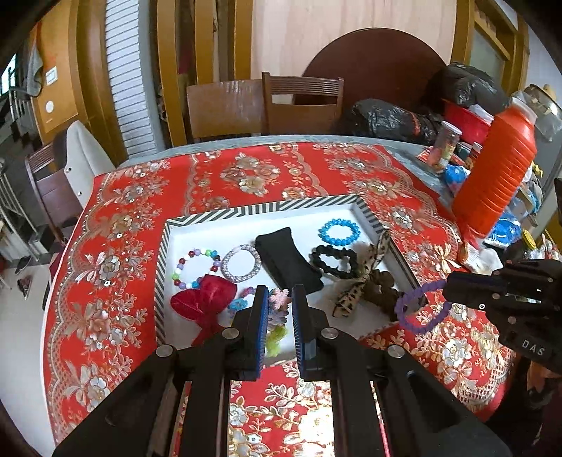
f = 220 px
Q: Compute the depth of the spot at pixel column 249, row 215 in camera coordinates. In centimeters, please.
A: 33.7 cm.
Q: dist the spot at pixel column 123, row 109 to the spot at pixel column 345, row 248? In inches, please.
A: 45.8 in.
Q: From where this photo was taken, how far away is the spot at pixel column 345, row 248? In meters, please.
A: 0.309 m.
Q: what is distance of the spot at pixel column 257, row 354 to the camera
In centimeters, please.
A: 7.5 cm.
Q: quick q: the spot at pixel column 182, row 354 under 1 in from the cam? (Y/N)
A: N.
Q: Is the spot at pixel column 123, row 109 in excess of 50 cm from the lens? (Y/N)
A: Y.
